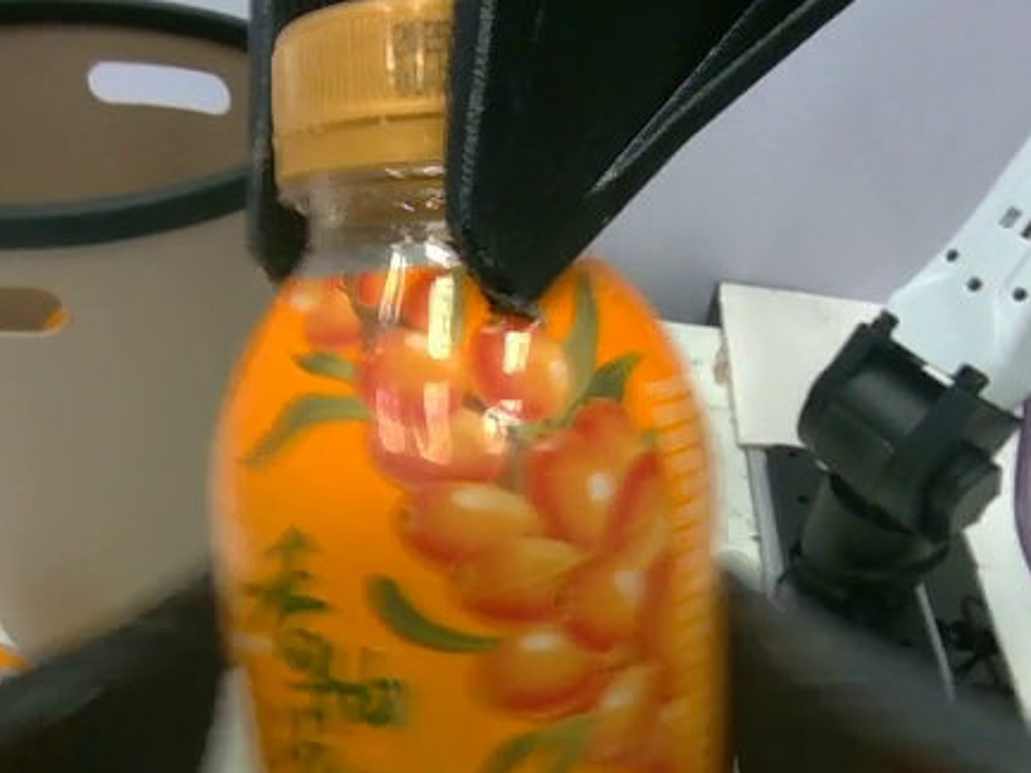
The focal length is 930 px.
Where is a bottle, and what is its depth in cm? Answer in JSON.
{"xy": [465, 486], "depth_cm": 9.3}
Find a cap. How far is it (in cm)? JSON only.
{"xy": [360, 65], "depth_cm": 9.4}
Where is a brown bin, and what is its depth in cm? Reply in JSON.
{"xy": [5, 177], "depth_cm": 40.1}
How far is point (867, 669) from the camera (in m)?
0.096
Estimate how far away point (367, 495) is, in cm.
9.5
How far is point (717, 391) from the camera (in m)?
0.646
